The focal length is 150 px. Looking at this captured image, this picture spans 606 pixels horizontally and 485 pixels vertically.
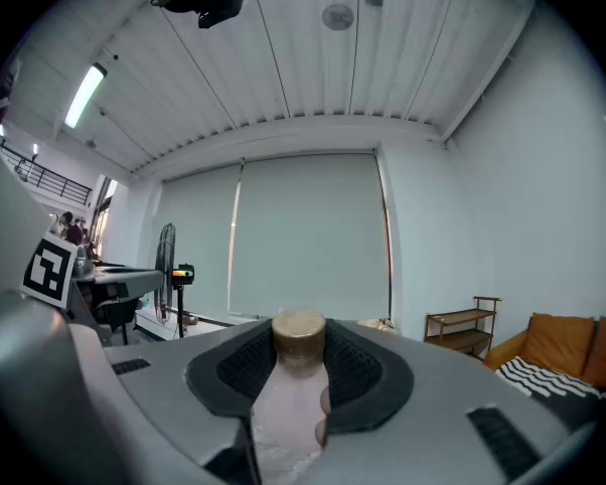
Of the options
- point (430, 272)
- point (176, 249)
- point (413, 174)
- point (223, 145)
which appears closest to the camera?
point (430, 272)

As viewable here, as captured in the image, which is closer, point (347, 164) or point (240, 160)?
point (347, 164)

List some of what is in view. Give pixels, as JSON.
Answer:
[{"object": "container", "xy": [295, 401]}]

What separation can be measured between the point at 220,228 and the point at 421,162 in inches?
100.70

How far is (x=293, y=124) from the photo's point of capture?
5.125 ft

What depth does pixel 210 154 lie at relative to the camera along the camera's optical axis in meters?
1.792

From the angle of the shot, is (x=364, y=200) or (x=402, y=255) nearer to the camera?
(x=402, y=255)

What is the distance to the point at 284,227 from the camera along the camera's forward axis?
1659mm

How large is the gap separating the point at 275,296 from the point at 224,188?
5.075ft

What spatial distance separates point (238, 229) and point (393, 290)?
1.847 meters

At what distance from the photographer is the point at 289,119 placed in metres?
1.588

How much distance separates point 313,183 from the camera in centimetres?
171.8

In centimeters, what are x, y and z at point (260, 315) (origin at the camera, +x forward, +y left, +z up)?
(151.9, 46.2, -79.3)

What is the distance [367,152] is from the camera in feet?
5.573

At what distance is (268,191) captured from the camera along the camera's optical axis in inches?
69.39

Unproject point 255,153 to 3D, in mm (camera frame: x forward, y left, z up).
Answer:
(1835, 640, 1206)

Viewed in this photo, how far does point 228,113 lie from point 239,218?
1354 millimetres

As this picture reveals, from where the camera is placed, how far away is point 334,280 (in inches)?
59.42
